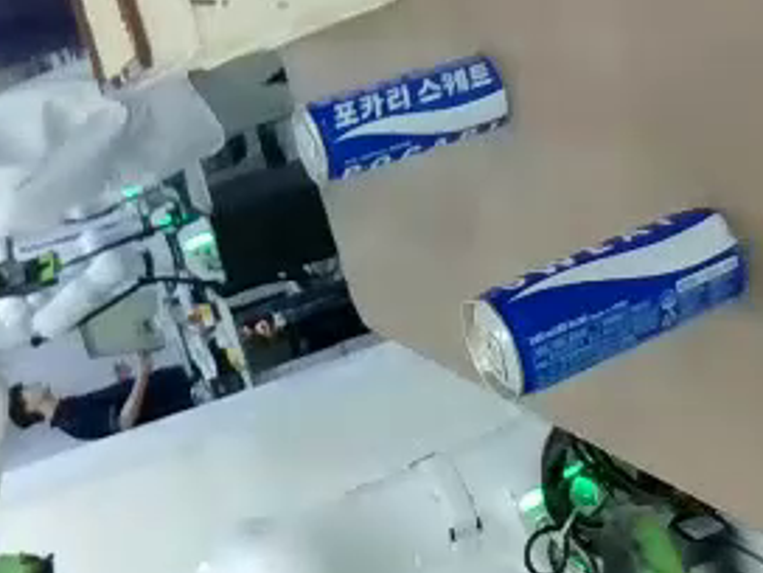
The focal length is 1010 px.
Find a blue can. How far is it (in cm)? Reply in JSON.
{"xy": [598, 301], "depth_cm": 44.6}
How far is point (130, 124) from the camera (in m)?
1.96
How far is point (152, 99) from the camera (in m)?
1.98
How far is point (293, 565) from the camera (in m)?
0.92
